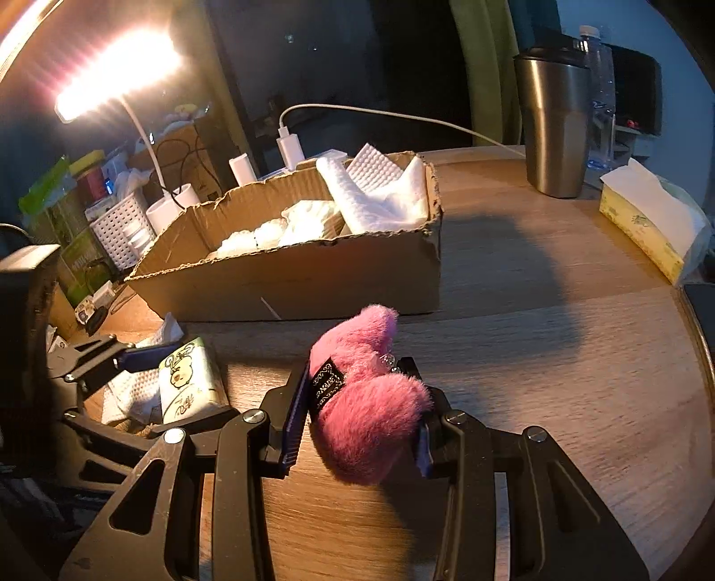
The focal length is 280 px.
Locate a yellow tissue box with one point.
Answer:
(648, 224)

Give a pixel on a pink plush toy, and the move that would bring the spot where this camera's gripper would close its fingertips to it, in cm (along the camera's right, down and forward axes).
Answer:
(362, 402), offset (0.2, -0.1, -4.6)

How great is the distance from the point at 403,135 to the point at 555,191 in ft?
1.99

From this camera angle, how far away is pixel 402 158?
0.21m

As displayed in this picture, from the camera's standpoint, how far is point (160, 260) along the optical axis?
232 mm

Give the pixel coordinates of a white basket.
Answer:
(121, 228)

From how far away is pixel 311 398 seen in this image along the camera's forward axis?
0.328 ft

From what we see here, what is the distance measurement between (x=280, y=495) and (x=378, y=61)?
2.873 ft

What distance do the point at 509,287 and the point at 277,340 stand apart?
0.548 feet

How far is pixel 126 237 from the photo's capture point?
0.31 metres

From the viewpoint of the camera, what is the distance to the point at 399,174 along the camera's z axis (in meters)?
0.22

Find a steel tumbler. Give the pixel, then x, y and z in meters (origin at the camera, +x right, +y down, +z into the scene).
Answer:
(554,125), at (0.197, -0.163, 0.177)

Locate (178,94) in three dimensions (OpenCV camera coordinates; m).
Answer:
(-0.345, -0.389, 0.354)

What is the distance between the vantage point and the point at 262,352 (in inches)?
7.19

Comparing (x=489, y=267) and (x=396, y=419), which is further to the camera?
(x=489, y=267)

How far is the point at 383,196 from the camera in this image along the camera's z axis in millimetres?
199

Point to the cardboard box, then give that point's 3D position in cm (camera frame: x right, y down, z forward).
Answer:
[313, 277], at (-2.2, -0.8, 15.3)

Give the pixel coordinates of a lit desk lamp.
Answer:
[116, 67]

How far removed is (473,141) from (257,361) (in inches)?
34.57

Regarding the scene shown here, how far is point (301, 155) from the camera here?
0.39 m

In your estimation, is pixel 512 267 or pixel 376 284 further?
pixel 512 267

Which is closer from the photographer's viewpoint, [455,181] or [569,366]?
[569,366]

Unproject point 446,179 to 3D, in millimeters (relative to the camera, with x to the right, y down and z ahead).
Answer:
(116, -141, 310)
